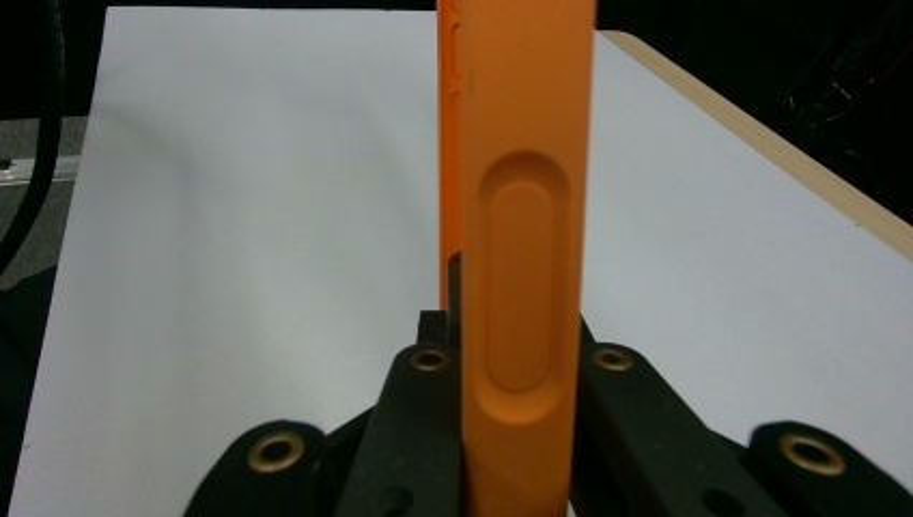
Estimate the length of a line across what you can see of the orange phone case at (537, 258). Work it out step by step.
Actual size ≈ 1.2 cm
Opposite edges: (464, 258), (580, 258)
Size in the image = 580 - 464 = 116 px
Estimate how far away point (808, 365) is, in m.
0.24
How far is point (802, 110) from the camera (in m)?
1.51
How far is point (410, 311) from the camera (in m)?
0.23
